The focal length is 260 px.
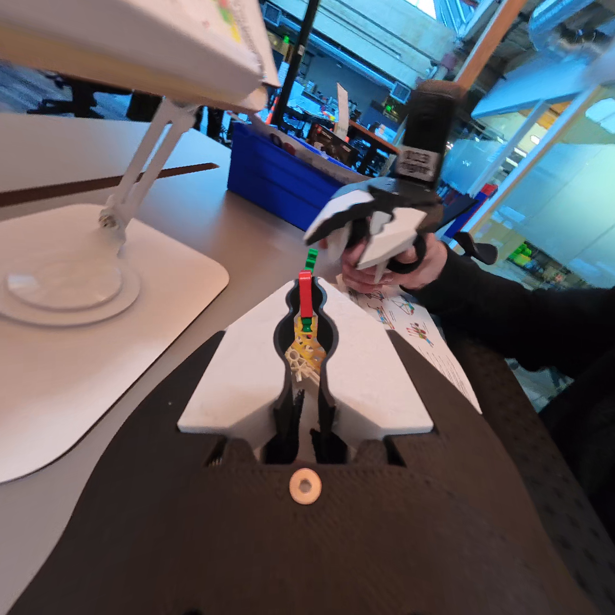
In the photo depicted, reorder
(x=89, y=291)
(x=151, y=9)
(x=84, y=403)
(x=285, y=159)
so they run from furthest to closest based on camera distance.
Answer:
1. (x=285, y=159)
2. (x=89, y=291)
3. (x=84, y=403)
4. (x=151, y=9)

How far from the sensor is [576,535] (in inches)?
8.10

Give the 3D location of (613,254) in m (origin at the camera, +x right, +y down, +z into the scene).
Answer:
(2.835, -0.488, 2.388)

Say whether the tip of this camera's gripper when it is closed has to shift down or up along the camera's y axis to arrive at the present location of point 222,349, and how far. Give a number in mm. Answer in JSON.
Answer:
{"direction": "down", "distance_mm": 29}

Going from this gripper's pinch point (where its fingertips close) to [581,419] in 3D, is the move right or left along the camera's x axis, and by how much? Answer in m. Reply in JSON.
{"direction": "right", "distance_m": 0.302}

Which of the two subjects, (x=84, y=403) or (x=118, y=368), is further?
(x=118, y=368)

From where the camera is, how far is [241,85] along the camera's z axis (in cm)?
16.8

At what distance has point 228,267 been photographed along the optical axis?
0.298m

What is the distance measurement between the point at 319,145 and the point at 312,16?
2.144 feet

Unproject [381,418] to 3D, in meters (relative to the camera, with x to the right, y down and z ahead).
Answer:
(0.019, 0.028, 0.065)

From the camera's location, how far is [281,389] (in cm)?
7.3

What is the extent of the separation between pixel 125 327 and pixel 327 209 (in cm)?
18.2

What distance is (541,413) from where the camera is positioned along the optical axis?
333 mm

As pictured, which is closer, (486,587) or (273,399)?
(486,587)

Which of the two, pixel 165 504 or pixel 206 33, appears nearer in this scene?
pixel 165 504

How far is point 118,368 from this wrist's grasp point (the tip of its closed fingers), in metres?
0.135

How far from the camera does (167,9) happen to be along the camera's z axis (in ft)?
0.325

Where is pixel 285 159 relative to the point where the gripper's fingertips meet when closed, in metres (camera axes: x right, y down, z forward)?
(-0.034, -0.215, 0.251)

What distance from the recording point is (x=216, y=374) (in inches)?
3.04

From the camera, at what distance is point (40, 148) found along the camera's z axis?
307 mm

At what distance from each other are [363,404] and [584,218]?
3890 mm

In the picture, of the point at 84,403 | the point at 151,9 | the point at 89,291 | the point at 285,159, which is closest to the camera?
the point at 151,9

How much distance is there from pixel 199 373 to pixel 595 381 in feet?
1.339

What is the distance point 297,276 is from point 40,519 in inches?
11.48

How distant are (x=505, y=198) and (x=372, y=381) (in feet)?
15.711

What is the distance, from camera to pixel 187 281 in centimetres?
24.9

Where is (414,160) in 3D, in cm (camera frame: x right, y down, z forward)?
(10.8, -14.8, 25.9)
